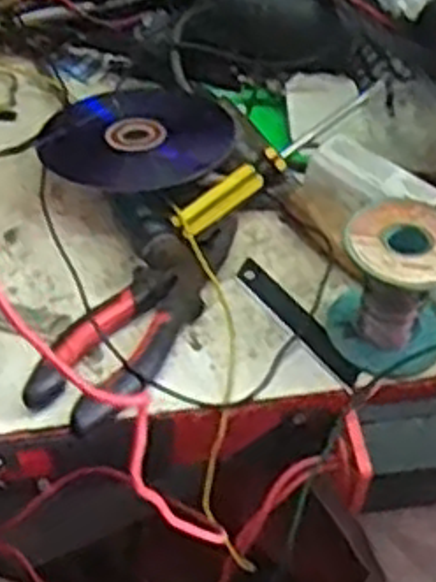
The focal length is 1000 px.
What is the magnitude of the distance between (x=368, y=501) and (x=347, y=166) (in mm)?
189

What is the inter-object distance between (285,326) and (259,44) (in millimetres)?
211

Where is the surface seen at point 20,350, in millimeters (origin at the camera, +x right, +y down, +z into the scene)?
(-102, 31, 515)

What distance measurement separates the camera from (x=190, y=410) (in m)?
0.492

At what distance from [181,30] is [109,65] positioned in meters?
0.066

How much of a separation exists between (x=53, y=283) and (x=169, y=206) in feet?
0.254

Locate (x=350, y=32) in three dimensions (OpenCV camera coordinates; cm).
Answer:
(8.6, -16.8, 64.1)

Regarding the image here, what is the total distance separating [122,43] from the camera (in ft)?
2.211

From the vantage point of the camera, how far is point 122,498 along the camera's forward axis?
734mm

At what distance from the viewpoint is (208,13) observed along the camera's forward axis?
2.080 feet

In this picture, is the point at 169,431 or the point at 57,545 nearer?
the point at 169,431

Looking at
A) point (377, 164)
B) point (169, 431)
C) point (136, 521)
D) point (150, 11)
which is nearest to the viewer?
point (169, 431)

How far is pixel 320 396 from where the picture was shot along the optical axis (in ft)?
1.640

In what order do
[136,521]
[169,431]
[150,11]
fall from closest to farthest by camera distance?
[169,431] → [150,11] → [136,521]

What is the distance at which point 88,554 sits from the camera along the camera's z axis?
0.795 m

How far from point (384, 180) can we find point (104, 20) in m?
0.244

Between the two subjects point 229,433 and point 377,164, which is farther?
point 377,164

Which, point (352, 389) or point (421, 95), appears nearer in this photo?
point (352, 389)

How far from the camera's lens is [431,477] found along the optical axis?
500mm

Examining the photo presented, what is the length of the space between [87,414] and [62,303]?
8.5 centimetres

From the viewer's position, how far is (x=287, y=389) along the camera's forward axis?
19.65 inches

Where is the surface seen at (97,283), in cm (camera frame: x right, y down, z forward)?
(-6.6, -0.4, 54.2)

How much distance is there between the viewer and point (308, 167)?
1.896 feet
